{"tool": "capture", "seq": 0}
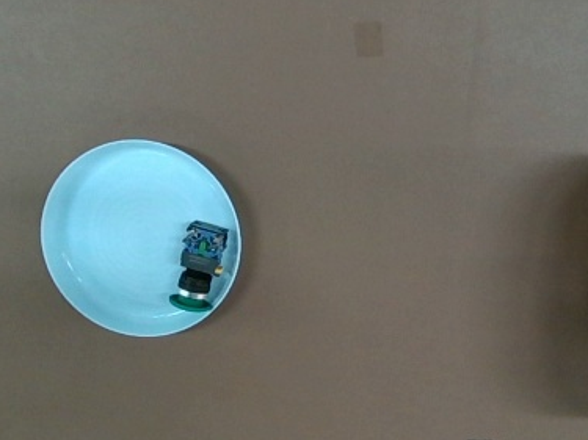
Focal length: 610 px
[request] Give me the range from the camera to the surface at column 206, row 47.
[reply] Approximately 54.4 cm
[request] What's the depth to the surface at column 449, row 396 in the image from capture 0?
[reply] Approximately 58.3 cm
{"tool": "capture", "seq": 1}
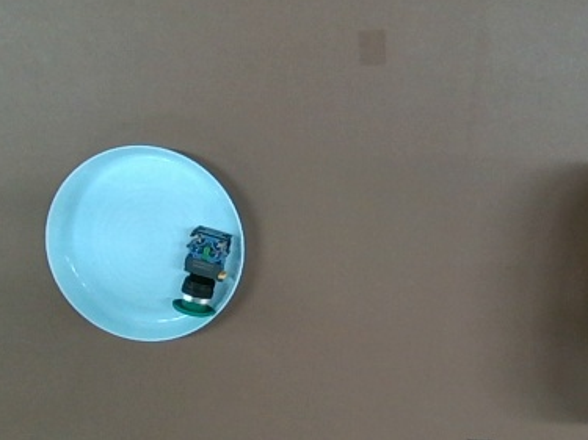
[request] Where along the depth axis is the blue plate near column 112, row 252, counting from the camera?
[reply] Approximately 58.7 cm
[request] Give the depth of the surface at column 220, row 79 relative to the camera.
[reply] Approximately 55.2 cm
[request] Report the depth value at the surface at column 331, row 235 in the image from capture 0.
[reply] Approximately 56.5 cm
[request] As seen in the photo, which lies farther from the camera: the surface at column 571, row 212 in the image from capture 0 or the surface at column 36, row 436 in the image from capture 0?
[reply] The surface at column 36, row 436 in the image from capture 0
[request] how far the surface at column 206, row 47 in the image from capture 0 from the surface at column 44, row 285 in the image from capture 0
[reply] Approximately 27.6 cm
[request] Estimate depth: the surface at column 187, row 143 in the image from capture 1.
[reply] Approximately 56.5 cm
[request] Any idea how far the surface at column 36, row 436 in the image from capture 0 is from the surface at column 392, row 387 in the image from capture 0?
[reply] Approximately 36.5 cm
